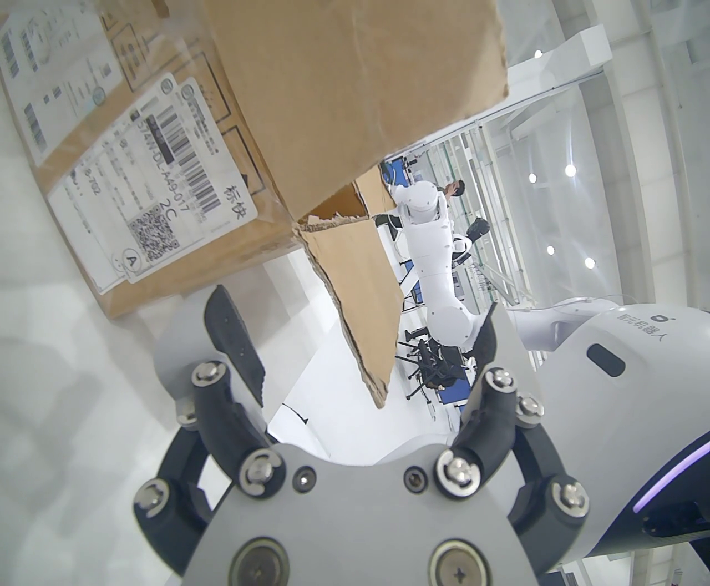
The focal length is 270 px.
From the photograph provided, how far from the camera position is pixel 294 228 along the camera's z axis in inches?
5.26

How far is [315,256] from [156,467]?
0.195m

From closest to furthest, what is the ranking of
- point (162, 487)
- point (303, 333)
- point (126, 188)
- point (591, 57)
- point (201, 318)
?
1. point (162, 487)
2. point (201, 318)
3. point (126, 188)
4. point (303, 333)
5. point (591, 57)

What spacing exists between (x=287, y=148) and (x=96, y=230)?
0.443 feet

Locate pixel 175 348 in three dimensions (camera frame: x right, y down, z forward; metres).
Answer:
(-0.061, 0.018, 0.085)

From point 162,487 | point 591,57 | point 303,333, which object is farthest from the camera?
point 591,57

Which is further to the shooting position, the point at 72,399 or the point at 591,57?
the point at 591,57

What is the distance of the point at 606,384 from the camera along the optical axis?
1.005ft

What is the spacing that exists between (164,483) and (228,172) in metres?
0.125

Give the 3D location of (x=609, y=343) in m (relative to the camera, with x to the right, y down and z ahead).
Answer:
(0.329, 0.065, 0.332)

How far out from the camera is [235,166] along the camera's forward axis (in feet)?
0.409

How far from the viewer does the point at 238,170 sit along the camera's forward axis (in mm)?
125

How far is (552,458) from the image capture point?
0.071 metres

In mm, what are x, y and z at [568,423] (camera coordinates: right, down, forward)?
(263, 164, 321)

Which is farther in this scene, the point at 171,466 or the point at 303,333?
the point at 303,333

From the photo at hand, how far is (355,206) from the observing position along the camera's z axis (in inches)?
16.66

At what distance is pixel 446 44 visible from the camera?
67 mm

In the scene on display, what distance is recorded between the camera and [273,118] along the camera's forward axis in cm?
10.9

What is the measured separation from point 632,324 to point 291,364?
45.7cm

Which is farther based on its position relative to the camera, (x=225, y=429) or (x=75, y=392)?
(x=75, y=392)

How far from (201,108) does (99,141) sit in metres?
0.068

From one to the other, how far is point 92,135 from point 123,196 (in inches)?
1.39

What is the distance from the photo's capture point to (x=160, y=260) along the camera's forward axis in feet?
0.486
